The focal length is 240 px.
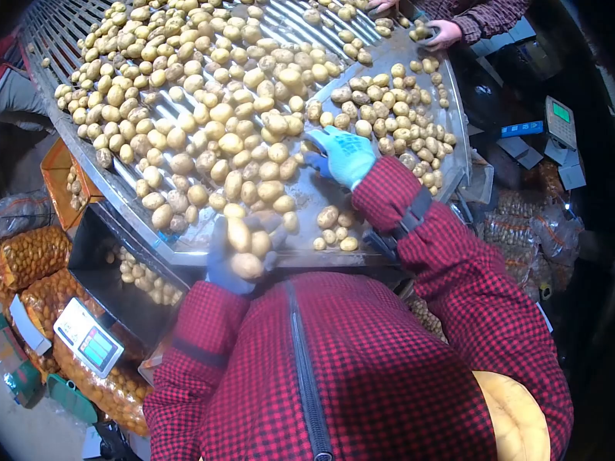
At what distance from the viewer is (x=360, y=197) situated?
12.84 inches

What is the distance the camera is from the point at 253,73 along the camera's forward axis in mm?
393

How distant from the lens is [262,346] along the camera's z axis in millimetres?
231

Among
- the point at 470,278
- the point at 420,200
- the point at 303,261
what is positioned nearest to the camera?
the point at 470,278

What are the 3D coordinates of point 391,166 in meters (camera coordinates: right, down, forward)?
(0.119, -0.090, 0.311)

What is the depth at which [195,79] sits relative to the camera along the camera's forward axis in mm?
367

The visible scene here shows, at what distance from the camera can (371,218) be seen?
33.0 cm

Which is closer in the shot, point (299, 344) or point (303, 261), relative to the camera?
point (299, 344)

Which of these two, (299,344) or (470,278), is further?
(470,278)

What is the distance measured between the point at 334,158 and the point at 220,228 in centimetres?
20.3

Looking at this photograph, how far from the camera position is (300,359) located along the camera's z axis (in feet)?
0.590

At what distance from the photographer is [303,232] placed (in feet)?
1.625

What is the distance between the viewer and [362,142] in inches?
13.97

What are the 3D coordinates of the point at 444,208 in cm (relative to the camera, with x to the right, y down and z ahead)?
(19.2, -3.1, 29.1)

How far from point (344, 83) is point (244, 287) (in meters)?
0.479

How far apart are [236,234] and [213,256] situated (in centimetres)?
4.9

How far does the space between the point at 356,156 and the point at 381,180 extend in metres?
0.061

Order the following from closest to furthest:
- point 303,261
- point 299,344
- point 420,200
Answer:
point 299,344 < point 420,200 < point 303,261

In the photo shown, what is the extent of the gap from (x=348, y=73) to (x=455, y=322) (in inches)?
21.11

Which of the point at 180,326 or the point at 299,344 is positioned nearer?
the point at 299,344

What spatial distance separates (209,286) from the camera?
0.334m

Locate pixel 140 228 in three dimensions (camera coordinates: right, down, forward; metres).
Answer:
(-0.314, -0.005, 0.364)

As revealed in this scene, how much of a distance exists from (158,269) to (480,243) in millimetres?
650
